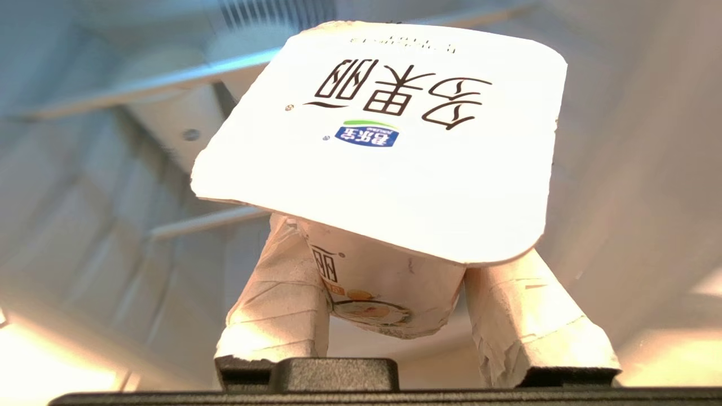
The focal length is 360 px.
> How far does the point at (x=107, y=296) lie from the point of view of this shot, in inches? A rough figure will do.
11
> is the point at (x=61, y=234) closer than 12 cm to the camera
No
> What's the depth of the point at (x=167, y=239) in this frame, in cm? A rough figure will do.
34
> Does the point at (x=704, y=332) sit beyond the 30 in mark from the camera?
No
